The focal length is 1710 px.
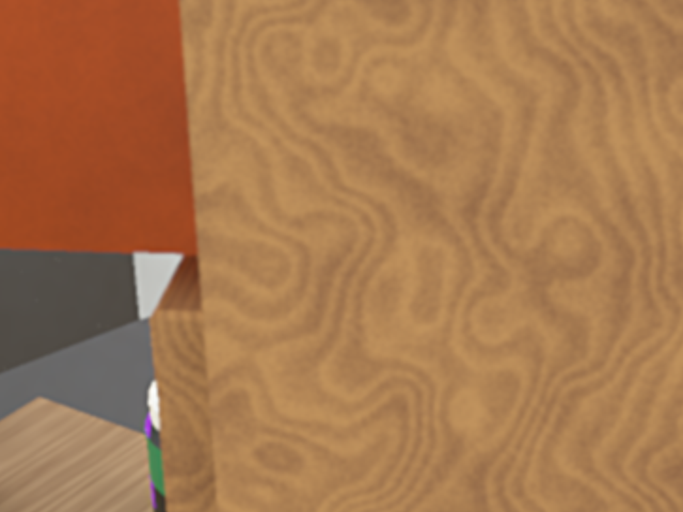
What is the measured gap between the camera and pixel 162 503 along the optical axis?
865mm

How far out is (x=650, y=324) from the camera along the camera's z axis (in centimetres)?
24.7

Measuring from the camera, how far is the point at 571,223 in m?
0.24

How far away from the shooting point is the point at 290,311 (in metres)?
0.25
